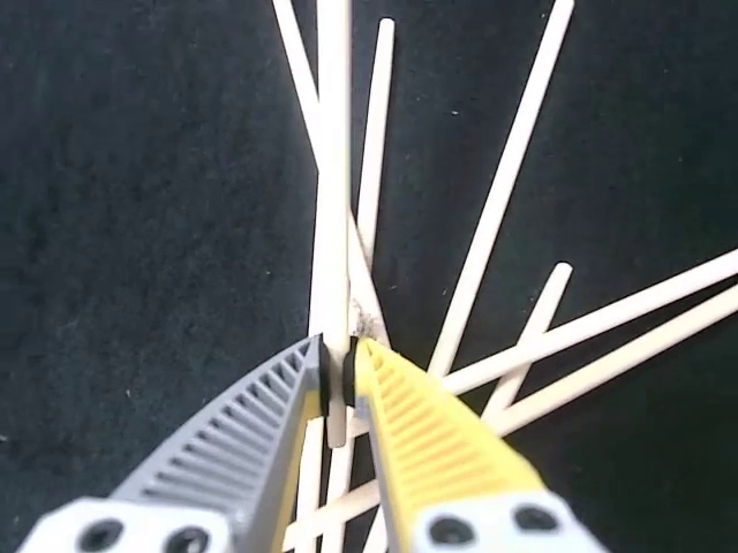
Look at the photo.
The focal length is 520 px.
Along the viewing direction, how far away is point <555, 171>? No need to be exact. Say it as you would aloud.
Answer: Six inches
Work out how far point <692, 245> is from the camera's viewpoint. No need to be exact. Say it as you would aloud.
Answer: Six inches
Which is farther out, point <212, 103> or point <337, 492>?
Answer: Point <212, 103>
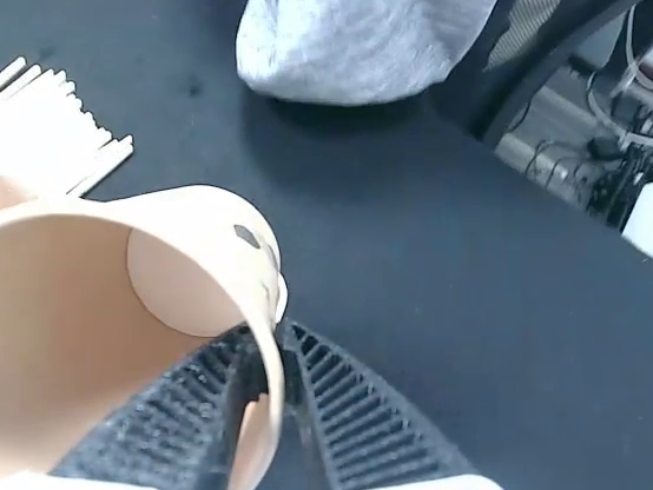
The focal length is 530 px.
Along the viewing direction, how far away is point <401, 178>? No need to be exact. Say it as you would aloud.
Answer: Eighteen inches
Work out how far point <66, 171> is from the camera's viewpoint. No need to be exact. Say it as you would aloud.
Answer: Sixteen inches
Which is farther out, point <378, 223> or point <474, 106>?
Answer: Point <474, 106>
